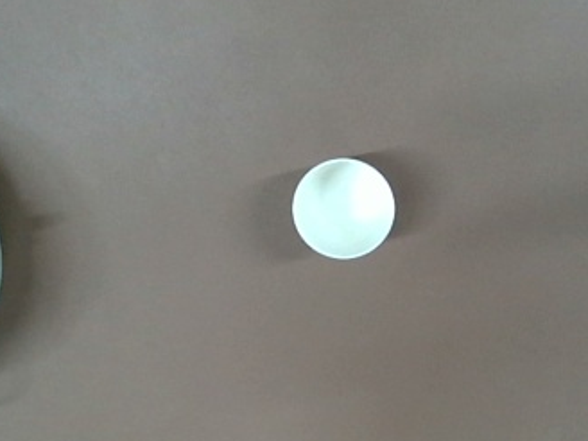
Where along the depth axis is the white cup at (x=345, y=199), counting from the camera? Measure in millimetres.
587 millimetres
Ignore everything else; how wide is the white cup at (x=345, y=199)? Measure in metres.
0.084 metres
